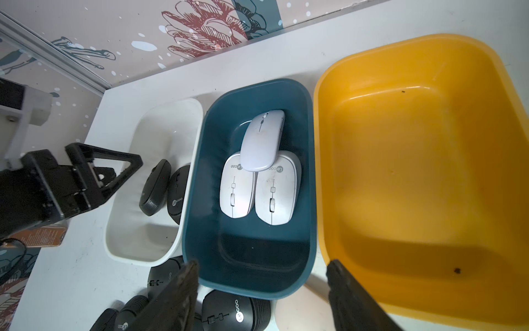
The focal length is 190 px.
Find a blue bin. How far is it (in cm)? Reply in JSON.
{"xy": [254, 258], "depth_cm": 25.4}
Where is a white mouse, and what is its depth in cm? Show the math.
Pixel: (278, 179)
Edge pixels: (256, 183), (298, 191)
Span in pixels = sqrt((298 - 256)^2 + (191 - 183)^2) = 43 px
True span: about 5.9 cm
Distance = focal length * true span / span in pixels = 190 * 5.9 / 43 = 26.1 cm
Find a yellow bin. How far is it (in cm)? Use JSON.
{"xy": [421, 123], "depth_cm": 23.1}
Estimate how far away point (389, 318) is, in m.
0.061
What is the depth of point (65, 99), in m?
0.564
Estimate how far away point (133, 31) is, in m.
0.463
